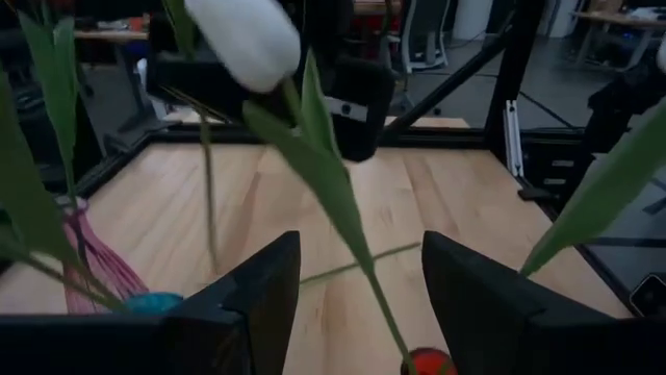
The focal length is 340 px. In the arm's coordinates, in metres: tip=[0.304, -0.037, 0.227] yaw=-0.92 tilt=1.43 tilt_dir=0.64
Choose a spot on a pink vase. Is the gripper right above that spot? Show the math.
Pink vase: pixel (109, 269)
Going straight down, the gripper lands: below the image
Gap right in the image: about -0.215 m
Gap up in the image: about 0.154 m
Image right, in the arm's axes = (cos(yaw), sin(yaw)) = (cos(-0.92), sin(-0.92)) = (0.606, -0.796)
Image up, in the arm's axes = (-sin(yaw), cos(yaw)) = (0.796, 0.606)
Move = gap right * image right + gap up * image up = -0.215 * (0.606, -0.796) + 0.154 * (0.796, 0.606) = (-0.008, 0.264) m
Goal = tip + move = (0.304, -0.037) + (-0.008, 0.264) = (0.296, 0.227) m
Length of the move = sqrt((-0.008)^2 + 0.264^2) = 0.264 m
Lined up (within 0.02 m)? 0.264 >= 0.02, so no
